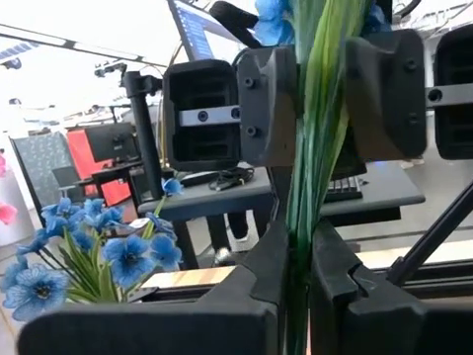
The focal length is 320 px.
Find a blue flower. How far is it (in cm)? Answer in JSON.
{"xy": [123, 251], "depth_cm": 21.5}
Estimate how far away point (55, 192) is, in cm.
488.6
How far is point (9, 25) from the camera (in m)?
3.131
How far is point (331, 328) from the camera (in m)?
0.064
